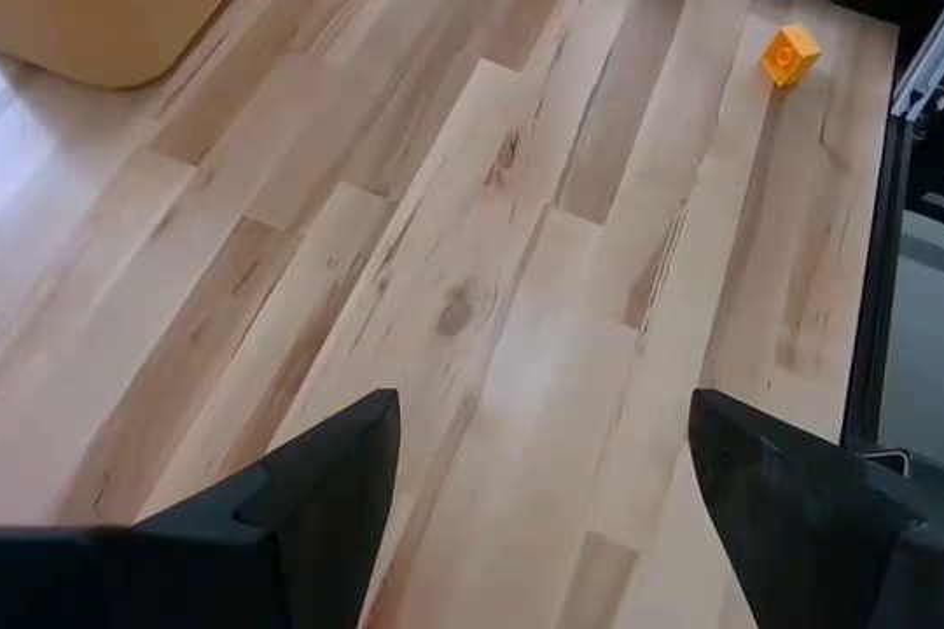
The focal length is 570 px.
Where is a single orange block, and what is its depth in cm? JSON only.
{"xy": [791, 55], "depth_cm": 43.5}
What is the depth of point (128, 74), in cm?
37.1
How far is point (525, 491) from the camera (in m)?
0.32
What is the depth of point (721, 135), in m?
0.43
